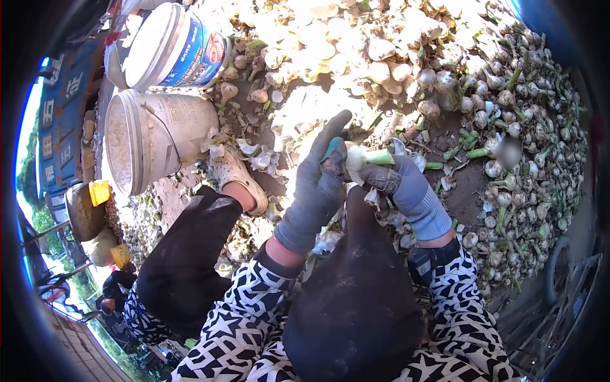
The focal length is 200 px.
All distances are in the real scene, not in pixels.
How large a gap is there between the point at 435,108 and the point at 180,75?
70.7 cm

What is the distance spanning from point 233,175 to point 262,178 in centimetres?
10.1

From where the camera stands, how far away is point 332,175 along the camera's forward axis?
21.8cm

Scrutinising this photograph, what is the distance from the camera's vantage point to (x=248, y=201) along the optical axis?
0.579 metres

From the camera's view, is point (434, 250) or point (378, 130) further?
point (378, 130)

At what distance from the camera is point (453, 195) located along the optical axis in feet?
1.585

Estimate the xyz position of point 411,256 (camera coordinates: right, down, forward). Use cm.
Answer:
(14.2, 10.0, 25.0)

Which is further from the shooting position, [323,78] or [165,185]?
[165,185]

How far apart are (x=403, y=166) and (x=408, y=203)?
47 mm

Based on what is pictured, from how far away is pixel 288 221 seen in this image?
0.828 ft

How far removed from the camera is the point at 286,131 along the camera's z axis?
1.779ft

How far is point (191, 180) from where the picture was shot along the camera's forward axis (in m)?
0.742

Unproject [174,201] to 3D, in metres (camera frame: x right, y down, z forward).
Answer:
(-0.708, 0.069, 0.805)

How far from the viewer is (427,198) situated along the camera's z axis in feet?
0.737

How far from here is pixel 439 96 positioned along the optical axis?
0.392m

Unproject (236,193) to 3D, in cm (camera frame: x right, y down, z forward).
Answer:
(-23.6, 1.5, 56.2)

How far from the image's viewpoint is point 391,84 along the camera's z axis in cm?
37.8

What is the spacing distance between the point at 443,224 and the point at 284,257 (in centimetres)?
23.1

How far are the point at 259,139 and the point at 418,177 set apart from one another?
498 millimetres

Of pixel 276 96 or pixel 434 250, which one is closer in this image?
pixel 434 250

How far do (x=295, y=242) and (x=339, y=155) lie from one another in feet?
0.399

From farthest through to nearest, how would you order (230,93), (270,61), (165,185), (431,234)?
(165,185) → (230,93) → (270,61) → (431,234)

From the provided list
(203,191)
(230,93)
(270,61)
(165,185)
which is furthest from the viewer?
(165,185)
